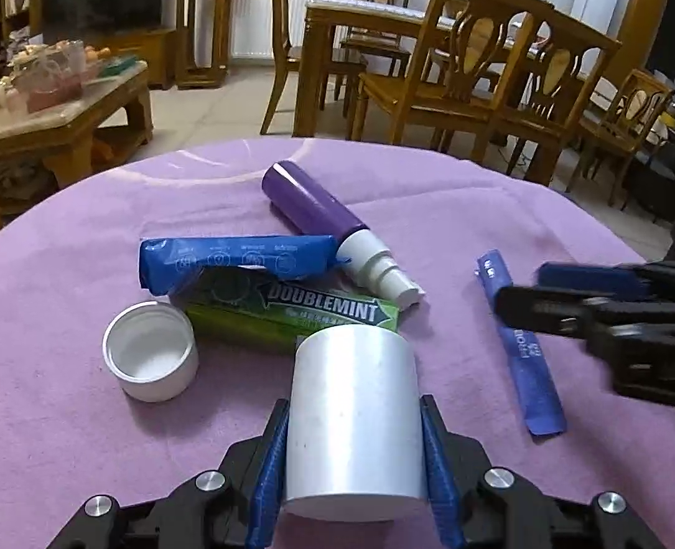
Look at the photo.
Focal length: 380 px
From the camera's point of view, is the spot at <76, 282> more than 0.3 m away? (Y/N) N.
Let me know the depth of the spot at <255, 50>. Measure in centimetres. 286.0 cm.
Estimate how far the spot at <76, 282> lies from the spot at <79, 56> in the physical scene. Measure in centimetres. roughly 179.1 cm
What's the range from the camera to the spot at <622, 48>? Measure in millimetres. I'd say 2273 mm.
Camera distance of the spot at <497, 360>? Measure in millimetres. 152 mm or so.
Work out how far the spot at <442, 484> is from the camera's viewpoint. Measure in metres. Approximately 0.075 m.
